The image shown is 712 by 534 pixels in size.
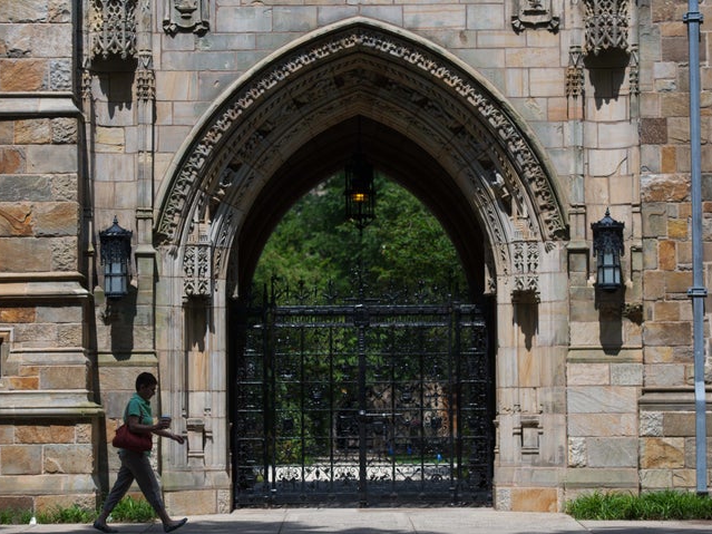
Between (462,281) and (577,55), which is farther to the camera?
(462,281)

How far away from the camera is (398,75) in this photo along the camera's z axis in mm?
16985

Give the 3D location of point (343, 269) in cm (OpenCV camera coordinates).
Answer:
(-31, 6, 4081)

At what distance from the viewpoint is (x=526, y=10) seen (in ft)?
54.6

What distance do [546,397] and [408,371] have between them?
1.99 m

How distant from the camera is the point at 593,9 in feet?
53.8

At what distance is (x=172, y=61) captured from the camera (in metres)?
16.6

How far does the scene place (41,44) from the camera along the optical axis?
1592 centimetres

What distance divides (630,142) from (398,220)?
20627mm

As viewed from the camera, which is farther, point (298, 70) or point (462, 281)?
point (462, 281)

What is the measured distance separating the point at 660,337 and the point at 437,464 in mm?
3240

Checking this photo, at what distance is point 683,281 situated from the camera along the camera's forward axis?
640 inches

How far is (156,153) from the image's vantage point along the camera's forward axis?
16.6 metres

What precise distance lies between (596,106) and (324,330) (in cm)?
475

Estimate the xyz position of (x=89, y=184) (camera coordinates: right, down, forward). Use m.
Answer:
(-2.73, -0.85, 16.45)

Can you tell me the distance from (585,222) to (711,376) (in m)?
2.01

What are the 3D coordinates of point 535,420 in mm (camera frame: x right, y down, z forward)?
(1867, 1600, 16675)

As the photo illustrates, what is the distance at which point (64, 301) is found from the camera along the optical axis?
1572cm

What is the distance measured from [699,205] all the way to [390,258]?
20596mm

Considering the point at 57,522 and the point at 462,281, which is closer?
the point at 57,522

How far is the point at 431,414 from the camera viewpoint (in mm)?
18189
